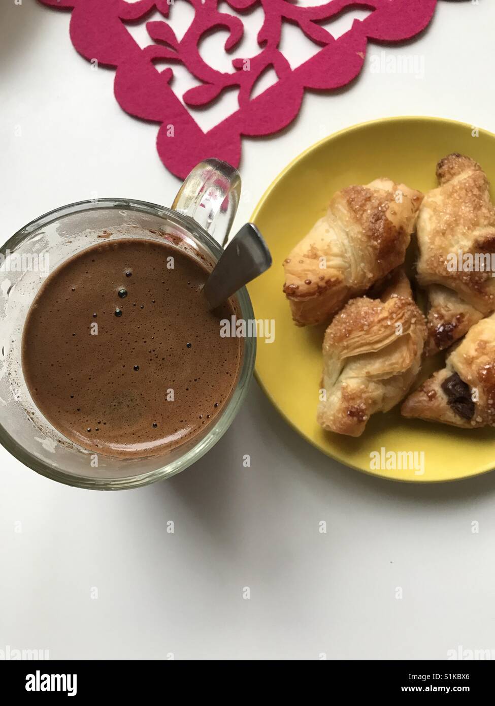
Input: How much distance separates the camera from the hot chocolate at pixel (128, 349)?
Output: 12.2 inches
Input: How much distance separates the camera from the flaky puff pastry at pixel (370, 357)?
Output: 13.0 inches
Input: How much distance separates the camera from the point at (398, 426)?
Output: 13.4 inches
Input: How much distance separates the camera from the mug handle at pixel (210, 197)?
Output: 12.5 inches
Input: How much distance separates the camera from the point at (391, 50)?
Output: 14.1 inches
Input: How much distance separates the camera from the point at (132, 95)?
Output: 14.1 inches
